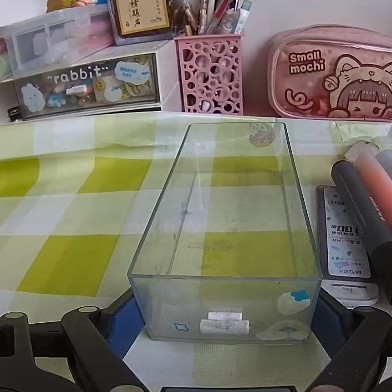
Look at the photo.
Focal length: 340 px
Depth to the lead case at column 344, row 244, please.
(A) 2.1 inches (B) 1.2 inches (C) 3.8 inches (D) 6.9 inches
(D)
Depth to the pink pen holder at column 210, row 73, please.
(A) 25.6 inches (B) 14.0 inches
(B)
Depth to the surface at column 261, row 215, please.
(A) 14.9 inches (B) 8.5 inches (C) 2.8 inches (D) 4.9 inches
(B)
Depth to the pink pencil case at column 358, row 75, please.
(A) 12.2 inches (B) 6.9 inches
(A)
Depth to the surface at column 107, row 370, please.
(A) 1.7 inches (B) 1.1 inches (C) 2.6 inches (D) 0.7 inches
(C)
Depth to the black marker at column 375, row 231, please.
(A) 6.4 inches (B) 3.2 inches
(A)
